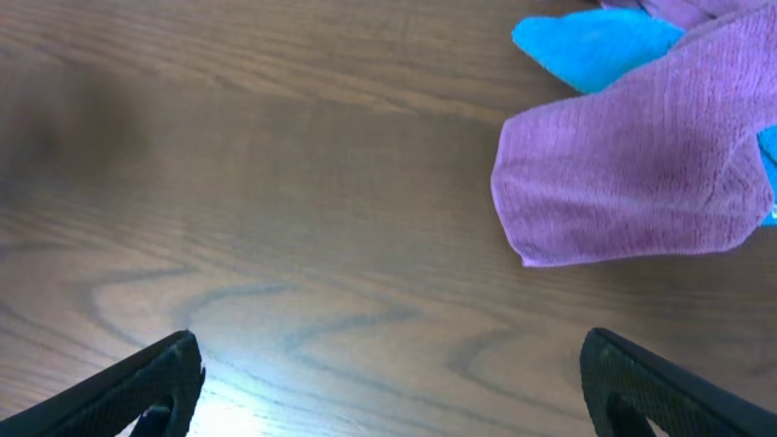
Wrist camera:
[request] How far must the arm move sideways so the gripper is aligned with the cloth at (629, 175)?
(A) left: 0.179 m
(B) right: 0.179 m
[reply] B
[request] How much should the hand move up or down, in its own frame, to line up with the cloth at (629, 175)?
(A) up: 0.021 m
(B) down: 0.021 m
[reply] B
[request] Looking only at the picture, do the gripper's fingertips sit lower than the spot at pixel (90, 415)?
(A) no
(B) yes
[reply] A
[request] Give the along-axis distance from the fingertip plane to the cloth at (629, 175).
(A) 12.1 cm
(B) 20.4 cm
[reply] B
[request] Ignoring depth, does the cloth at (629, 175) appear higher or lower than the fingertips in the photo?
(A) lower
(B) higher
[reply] B
